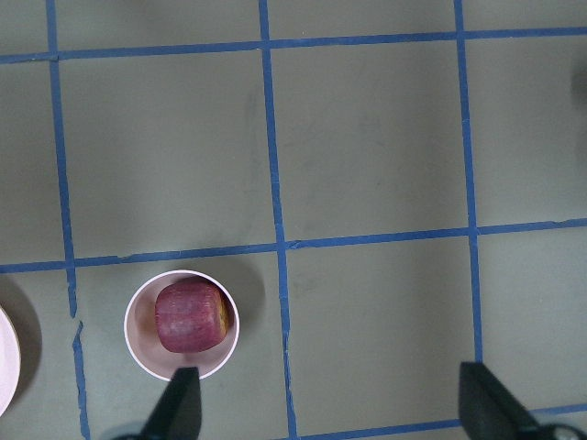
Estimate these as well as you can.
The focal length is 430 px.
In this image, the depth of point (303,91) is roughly 499 millimetres.
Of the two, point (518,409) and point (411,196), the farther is point (411,196).
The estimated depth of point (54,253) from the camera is 488 millimetres.
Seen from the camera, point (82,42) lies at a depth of 481 millimetres.
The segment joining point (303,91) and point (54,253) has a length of 343 millimetres.
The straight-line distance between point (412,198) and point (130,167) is 332 millimetres.
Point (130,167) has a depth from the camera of 490 millimetres.
